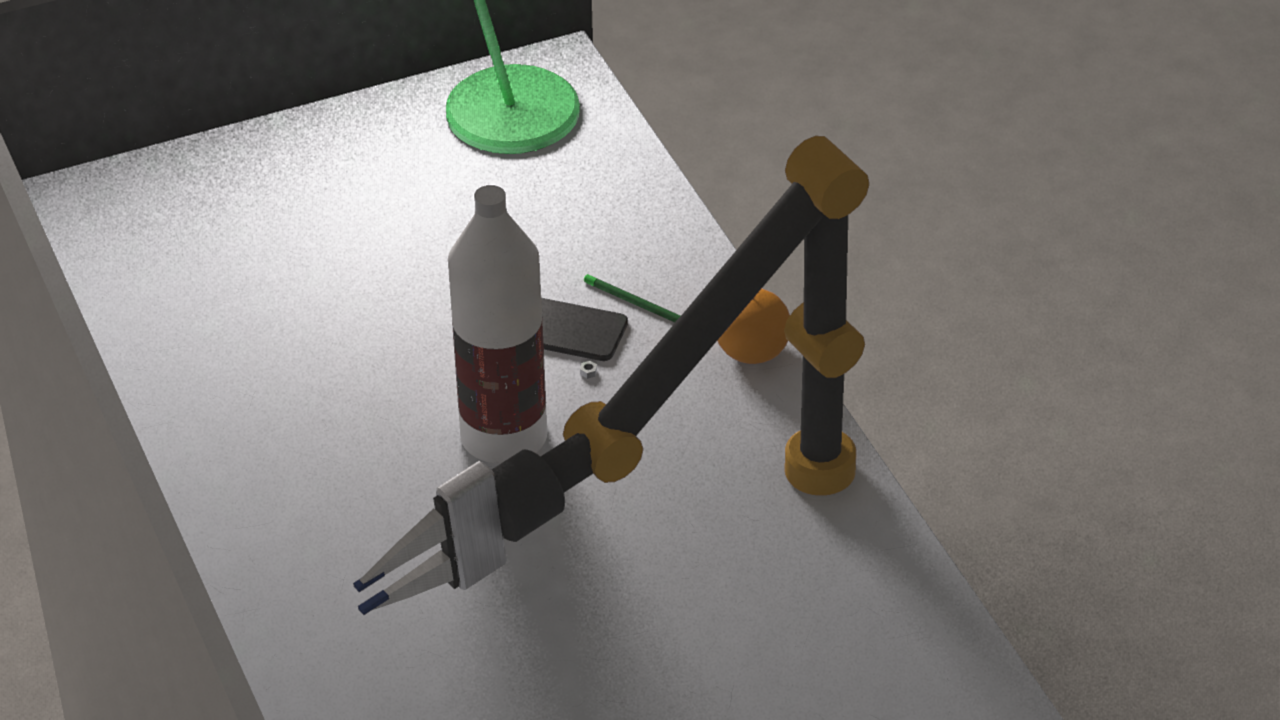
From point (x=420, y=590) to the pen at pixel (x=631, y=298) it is 0.53 m.
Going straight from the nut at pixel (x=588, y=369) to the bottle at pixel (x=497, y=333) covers 0.24 m.
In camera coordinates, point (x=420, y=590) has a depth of 2.94 m.
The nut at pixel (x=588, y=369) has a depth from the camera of 3.29 m.
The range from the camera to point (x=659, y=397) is 2.97 m.
